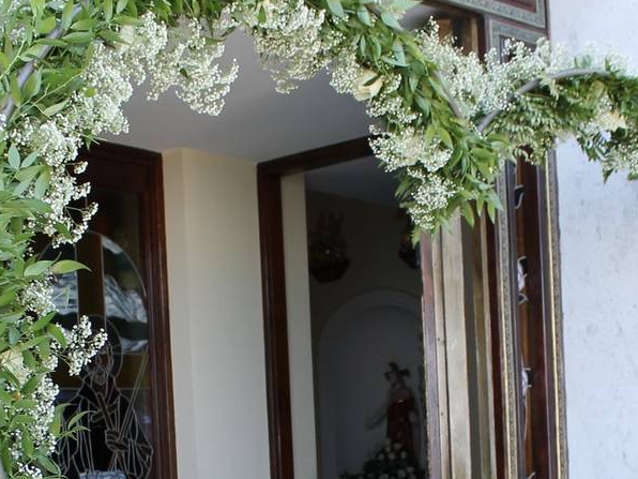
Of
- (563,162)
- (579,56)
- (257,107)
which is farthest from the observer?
(257,107)

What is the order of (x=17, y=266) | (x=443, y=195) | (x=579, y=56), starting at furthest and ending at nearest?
(x=579, y=56) > (x=443, y=195) > (x=17, y=266)

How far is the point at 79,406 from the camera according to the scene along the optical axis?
13.6 feet

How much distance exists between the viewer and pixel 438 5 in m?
3.14

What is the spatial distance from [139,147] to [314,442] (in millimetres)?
1733

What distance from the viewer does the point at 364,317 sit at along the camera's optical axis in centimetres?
846

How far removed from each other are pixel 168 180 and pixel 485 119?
2301mm

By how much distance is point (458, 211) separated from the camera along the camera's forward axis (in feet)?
8.69

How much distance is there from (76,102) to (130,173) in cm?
289

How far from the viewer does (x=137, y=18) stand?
5.89 feet

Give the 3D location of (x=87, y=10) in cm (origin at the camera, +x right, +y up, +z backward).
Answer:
(-37, 37, -173)

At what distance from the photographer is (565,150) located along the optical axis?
11.2 feet

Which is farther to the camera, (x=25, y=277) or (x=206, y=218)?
(x=206, y=218)

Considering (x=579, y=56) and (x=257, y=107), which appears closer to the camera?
(x=579, y=56)

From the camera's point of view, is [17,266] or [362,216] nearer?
[17,266]

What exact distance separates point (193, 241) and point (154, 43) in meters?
2.89

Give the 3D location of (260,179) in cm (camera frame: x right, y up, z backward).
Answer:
(-28, 28, -511)

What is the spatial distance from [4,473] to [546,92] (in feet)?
5.84

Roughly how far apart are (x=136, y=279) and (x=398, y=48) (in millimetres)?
2703

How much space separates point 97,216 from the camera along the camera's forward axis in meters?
4.51

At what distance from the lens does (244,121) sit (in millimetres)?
4314

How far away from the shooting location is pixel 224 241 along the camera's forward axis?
192 inches

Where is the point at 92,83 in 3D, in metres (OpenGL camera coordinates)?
(-0.37, 0.26, -1.77)
